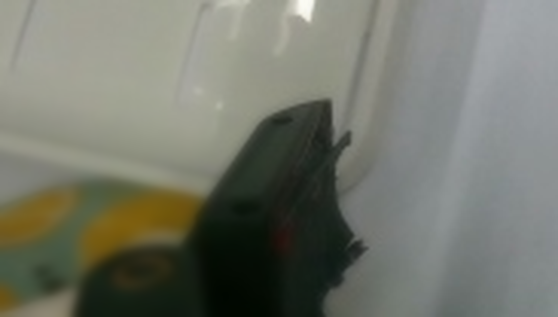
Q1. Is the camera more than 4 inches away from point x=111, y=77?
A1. Yes

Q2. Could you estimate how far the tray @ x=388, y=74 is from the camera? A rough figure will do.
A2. I'd estimate 8 inches.

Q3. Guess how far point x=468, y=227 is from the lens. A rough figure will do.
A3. About 7 inches from the camera.

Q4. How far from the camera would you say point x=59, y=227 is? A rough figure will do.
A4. 8 inches or so.

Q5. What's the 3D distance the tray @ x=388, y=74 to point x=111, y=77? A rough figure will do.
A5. approx 4 inches

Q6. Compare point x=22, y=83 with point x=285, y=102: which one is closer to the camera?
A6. Looks like point x=285, y=102.

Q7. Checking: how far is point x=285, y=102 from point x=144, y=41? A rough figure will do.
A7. Roughly 2 inches in a straight line.

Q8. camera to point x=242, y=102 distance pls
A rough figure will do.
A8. That's 8 inches.

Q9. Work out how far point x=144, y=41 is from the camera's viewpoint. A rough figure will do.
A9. Somewhere near 9 inches.

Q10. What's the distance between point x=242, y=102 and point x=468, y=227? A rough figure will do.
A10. Just about 3 inches.

